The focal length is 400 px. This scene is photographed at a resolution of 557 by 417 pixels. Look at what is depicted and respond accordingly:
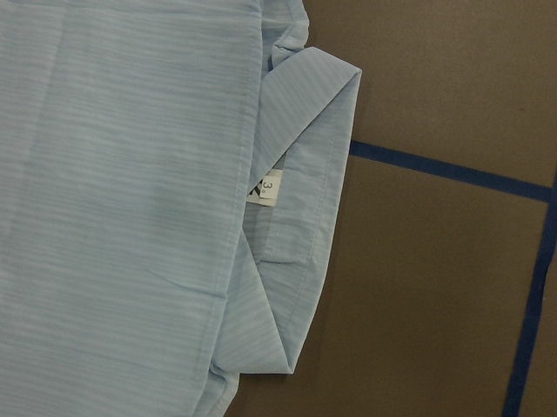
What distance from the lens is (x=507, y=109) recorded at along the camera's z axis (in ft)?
0.858

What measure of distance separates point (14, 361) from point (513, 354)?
1.040ft

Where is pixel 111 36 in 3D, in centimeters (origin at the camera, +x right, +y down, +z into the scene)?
(-11.5, -11.8, 27.7)

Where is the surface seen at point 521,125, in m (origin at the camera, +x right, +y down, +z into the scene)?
(0.157, -0.053, 0.260)

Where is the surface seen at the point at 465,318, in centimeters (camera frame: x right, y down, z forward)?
(11.6, 6.9, 25.0)

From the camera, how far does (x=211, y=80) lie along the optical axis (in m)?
0.274

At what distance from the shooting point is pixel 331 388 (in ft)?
0.822

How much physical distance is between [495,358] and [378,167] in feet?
0.455

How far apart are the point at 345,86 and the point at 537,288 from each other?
0.176 metres

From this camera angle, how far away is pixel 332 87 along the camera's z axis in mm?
263

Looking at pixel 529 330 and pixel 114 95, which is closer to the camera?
pixel 529 330

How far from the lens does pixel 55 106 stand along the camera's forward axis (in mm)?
275

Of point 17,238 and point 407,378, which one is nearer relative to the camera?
point 407,378

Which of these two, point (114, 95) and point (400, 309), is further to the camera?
point (114, 95)

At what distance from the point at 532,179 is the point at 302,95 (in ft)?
0.514

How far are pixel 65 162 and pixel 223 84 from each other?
118 mm

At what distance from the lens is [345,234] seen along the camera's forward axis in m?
0.259

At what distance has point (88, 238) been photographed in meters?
0.266

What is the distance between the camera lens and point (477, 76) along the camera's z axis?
0.265 meters

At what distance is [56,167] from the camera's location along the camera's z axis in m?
0.271

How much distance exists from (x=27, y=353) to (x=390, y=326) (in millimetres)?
235
